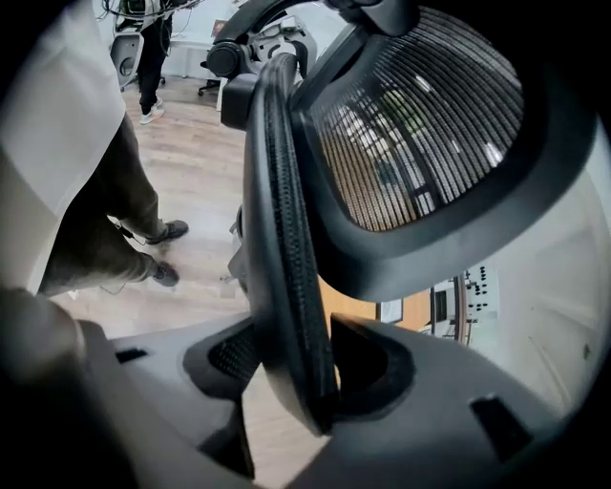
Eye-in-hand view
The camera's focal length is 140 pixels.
Along the camera's viewing axis, the surface at column 217, row 215 is 1043 mm out.
Between the surface at column 208, row 164 and the surface at column 217, row 215, the distance is 524 mm.
From the look of it, the surface at column 208, row 164 is 1095 mm from the camera.
The camera sees the surface at column 213, row 297 at a depth of 887 mm.
The estimated depth of the surface at column 171, row 172 from the camera is 917 mm.
